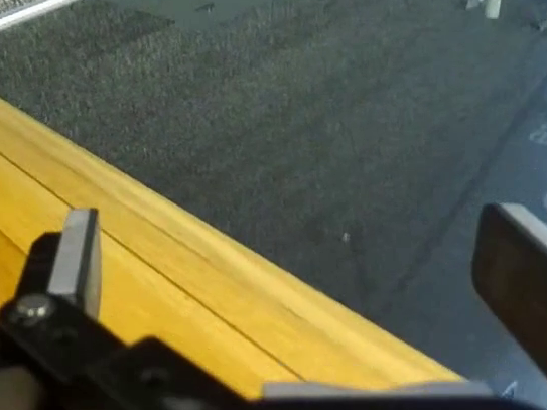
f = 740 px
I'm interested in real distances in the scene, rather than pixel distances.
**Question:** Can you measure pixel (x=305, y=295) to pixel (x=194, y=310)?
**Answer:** around 7.7 centimeters

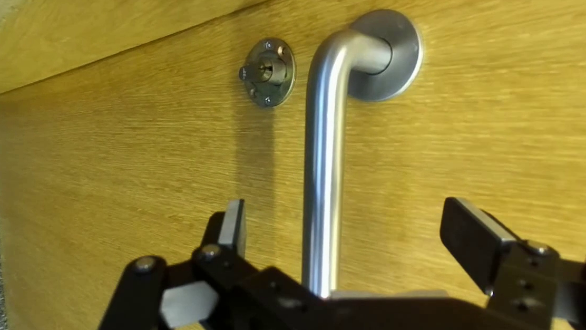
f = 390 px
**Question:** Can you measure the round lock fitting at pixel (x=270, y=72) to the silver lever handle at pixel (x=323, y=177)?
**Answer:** around 10.1 centimeters

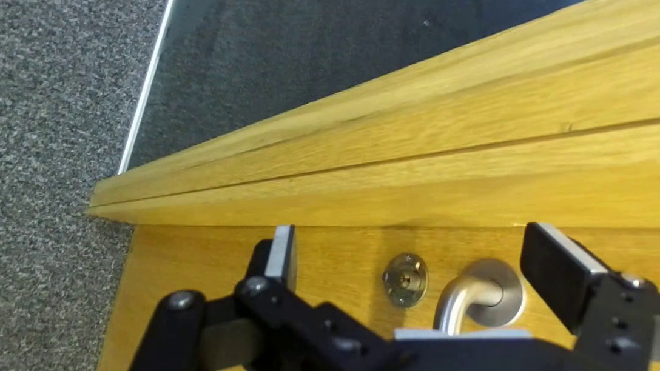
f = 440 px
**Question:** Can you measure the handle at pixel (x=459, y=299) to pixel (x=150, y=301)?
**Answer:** around 79.6 centimeters

